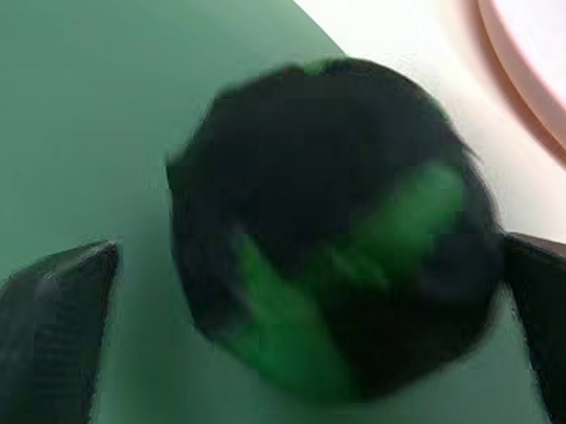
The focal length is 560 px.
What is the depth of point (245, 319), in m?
0.088
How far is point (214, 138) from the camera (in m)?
0.088
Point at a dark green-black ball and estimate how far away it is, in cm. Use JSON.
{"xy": [334, 242], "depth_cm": 8.0}
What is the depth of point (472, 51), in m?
0.186
